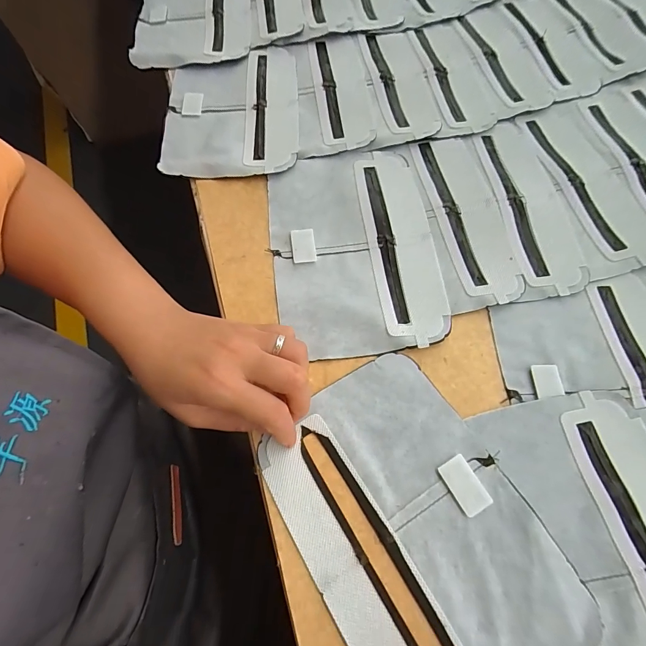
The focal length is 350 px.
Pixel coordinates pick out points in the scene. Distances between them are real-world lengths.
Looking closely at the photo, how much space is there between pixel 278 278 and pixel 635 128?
1.220 ft

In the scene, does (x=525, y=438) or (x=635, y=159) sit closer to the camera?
(x=525, y=438)

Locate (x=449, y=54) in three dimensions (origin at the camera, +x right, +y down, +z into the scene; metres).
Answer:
(0.140, -0.297, 0.386)

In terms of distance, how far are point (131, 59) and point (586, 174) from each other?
46.7 centimetres

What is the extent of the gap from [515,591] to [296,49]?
1.667ft

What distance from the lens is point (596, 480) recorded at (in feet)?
0.72

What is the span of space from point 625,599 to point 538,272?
8.38 inches

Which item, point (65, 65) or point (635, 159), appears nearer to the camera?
point (635, 159)

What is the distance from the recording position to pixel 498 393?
9.72 inches

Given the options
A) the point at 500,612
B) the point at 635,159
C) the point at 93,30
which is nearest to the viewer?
the point at 500,612

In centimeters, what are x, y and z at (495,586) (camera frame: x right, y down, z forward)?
(9.9, 15.2, 20.1)

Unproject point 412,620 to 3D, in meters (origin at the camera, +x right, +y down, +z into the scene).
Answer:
(0.051, 0.169, 0.198)

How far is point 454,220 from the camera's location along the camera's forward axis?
11.62 inches

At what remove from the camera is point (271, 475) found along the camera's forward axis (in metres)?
0.22

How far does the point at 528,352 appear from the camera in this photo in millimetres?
256

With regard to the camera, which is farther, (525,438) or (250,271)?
(250,271)

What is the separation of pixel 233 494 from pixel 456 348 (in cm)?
31.1

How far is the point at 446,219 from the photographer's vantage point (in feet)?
0.97

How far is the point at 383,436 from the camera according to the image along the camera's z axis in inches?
9.20

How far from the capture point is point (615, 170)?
313 mm

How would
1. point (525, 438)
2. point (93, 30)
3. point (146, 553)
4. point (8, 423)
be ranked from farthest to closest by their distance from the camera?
point (93, 30) → point (146, 553) → point (525, 438) → point (8, 423)

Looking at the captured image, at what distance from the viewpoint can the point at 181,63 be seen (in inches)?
14.43

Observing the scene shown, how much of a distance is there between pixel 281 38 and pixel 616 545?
1.687 ft
